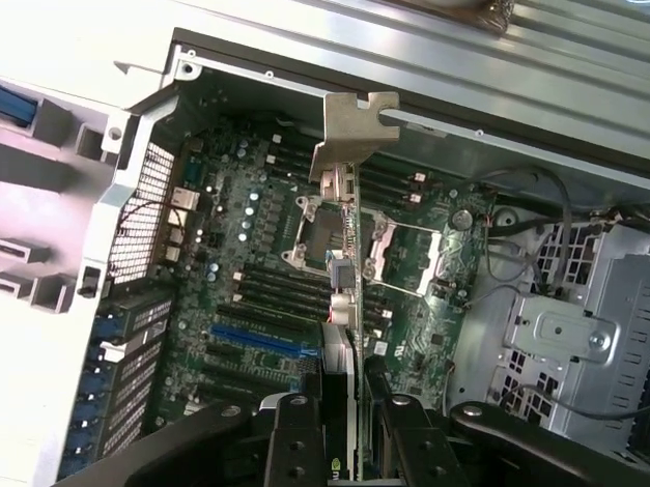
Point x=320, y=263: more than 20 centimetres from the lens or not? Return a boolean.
True
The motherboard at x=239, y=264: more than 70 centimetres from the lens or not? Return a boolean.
False
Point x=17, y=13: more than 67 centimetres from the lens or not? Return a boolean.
False
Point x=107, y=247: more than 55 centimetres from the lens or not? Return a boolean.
False
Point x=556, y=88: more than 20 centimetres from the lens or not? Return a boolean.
True
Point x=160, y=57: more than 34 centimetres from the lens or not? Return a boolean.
False
